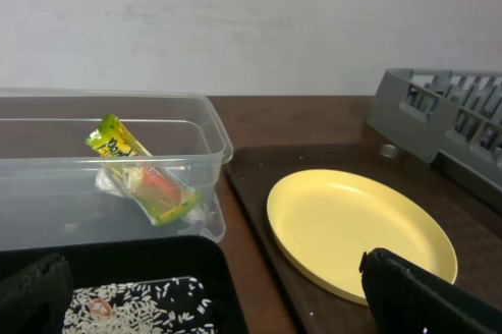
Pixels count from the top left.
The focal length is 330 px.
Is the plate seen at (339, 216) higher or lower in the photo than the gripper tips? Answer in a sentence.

The plate seen at (339, 216) is higher in the photo.

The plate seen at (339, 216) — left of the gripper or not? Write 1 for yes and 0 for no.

0

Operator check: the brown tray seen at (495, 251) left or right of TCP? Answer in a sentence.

In this image, the brown tray seen at (495, 251) sits on the gripper's right.

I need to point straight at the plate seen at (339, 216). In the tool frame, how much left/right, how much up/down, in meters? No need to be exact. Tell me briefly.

Shift 0.14 m right and 0.16 m down.

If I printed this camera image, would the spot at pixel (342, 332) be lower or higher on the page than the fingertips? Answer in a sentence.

In the camera image, the spot at pixel (342, 332) appears lower than the fingertips.

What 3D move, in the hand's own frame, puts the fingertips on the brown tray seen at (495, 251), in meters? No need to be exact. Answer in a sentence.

The gripper should go 0.30 m right, 0.18 m down and 0.20 m forward.

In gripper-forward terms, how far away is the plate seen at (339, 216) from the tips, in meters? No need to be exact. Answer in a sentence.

The approach-axis offset between the TCP and the plate seen at (339, 216) is 0.23 m.

